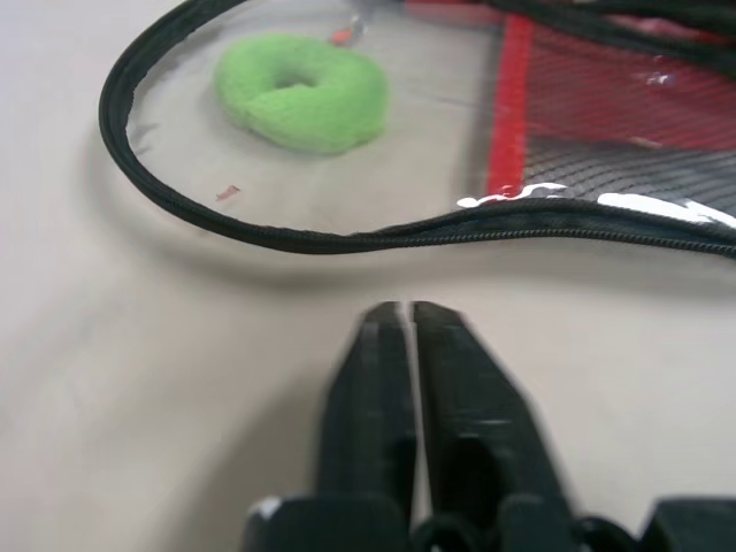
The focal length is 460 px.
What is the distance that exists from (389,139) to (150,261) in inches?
3.68

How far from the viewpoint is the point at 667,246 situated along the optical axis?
130 millimetres

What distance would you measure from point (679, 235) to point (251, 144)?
141 mm

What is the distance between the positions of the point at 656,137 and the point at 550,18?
0.229 feet

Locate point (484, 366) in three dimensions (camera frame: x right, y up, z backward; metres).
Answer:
(0.019, -0.014, -0.074)

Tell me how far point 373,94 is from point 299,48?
3.6cm

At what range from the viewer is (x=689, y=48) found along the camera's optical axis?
174 mm

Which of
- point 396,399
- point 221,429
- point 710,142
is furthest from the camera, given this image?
point 710,142

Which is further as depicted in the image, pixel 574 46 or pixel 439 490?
pixel 574 46

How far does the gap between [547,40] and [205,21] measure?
14.9cm

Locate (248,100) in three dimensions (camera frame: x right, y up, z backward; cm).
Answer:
(-4.3, 6.4, -16.3)

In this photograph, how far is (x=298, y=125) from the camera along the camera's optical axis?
159 mm

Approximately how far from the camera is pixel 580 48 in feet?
0.596

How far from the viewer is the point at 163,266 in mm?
136

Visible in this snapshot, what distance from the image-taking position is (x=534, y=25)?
0.618 feet

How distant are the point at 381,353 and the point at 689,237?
0.346 ft

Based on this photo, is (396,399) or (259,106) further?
(259,106)

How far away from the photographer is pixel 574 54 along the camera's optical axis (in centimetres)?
18.0

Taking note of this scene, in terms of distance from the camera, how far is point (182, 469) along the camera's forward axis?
10.6cm

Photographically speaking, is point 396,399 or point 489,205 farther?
point 489,205

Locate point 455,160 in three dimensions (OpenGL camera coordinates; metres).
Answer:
(0.032, 0.043, -0.163)

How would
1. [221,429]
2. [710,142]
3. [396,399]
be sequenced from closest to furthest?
[396,399] < [221,429] < [710,142]

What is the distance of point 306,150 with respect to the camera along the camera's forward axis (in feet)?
0.536
